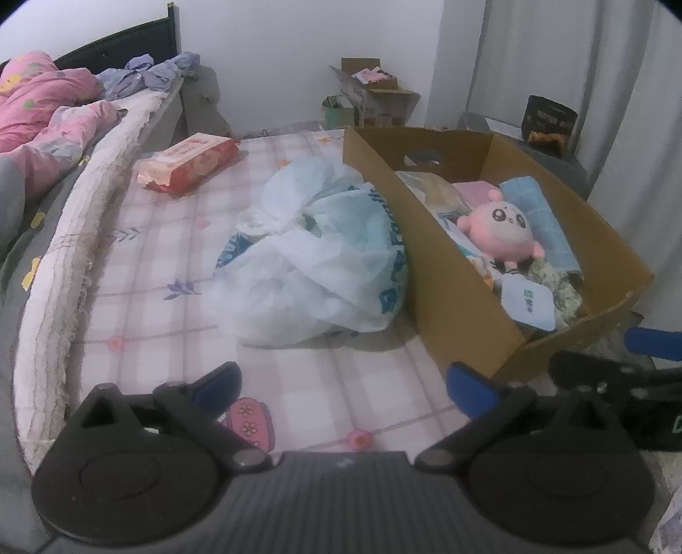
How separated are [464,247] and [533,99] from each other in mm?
1097

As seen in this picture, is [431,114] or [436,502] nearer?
[436,502]

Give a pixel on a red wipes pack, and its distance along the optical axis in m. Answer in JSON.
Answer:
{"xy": [192, 162], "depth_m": 0.483}

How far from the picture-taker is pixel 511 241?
0.362 meters

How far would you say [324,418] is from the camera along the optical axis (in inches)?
10.35

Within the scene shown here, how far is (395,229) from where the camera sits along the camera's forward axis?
0.298 m

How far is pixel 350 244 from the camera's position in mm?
277

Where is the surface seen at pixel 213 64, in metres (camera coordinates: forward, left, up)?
(1.439, 0.797, 1.351)

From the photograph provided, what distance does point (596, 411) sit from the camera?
0.067 meters

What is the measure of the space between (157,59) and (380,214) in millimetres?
1919

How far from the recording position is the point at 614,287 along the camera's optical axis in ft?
1.042

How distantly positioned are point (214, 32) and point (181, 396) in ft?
6.827

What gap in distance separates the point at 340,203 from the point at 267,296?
110mm

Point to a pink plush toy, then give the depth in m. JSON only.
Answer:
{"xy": [502, 235], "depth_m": 0.361}

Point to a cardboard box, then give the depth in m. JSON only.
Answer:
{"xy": [460, 307], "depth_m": 0.245}

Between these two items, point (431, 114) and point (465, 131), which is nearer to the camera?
point (465, 131)

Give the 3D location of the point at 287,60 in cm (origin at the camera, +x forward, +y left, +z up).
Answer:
(158.1, 36.9, 142.3)

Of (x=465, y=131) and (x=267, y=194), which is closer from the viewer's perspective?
(x=267, y=194)

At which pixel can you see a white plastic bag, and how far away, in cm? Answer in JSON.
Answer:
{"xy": [324, 256], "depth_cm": 25.6}

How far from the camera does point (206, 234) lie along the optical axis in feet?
1.374

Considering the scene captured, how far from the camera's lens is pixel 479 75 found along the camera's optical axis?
1416mm
